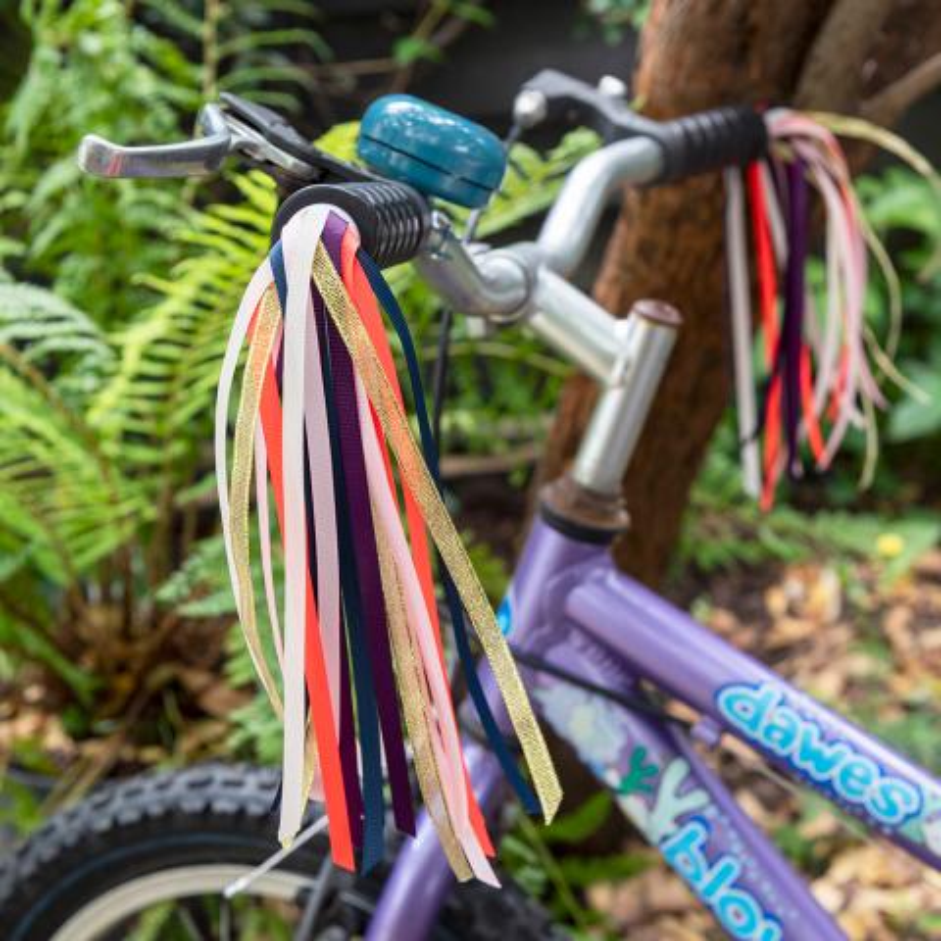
The distance from the camera to the colourful ribbon streamer located at <357, 559> is sixty-one centimetres.
Width-wise, the colourful ribbon streamer located at <357, 559> comes in at eight centimetres.
The real-world length of the teal bicycle bell comes to approximately six centimetres.
